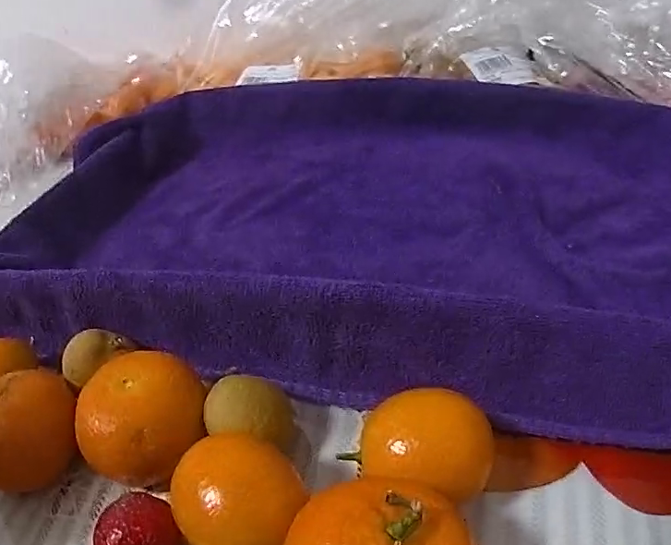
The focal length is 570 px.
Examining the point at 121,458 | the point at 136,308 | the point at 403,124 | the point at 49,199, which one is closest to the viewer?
the point at 121,458

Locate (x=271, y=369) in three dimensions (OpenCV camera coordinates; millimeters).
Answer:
(-19, 28, 167)

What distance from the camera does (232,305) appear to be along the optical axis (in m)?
0.163

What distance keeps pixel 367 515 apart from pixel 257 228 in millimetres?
174

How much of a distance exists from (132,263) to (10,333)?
6.4 cm

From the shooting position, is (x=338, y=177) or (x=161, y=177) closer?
(x=338, y=177)

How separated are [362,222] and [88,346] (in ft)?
0.409

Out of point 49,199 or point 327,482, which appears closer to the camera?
point 327,482

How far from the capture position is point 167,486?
0.145 metres

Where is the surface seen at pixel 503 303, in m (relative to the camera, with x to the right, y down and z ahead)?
(0.042, 0.007, 0.140)

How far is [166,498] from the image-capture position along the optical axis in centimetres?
14.3

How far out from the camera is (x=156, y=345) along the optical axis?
0.178 metres

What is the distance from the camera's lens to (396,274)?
211mm

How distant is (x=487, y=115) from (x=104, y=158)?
21.0cm

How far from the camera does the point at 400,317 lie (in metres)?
0.147

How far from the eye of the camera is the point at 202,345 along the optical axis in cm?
17.2

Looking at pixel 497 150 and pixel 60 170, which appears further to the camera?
pixel 60 170

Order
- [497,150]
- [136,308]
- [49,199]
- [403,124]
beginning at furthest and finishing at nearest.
1. [403,124]
2. [497,150]
3. [49,199]
4. [136,308]

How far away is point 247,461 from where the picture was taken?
0.401ft

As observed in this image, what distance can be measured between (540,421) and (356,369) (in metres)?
0.053

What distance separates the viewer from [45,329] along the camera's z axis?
197mm

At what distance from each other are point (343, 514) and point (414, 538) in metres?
0.015

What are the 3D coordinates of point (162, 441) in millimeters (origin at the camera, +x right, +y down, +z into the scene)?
(-46, 42, 139)
